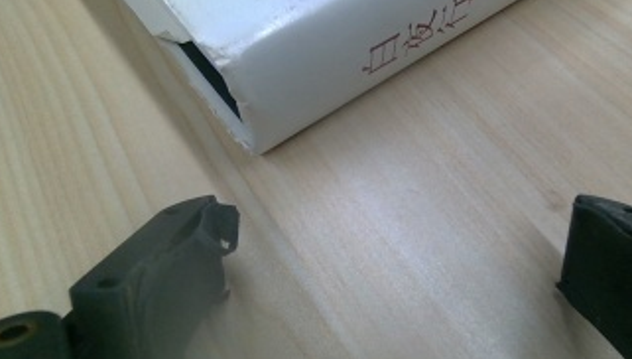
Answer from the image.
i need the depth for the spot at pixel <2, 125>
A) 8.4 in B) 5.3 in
B)
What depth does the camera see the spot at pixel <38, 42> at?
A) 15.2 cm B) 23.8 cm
A)
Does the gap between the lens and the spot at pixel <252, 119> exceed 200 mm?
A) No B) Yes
A)
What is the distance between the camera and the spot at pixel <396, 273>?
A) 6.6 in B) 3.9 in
B)
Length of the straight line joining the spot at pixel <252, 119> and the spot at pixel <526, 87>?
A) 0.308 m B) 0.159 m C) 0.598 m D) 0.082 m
D)
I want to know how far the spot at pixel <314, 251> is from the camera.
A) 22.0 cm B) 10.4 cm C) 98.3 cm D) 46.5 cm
B)
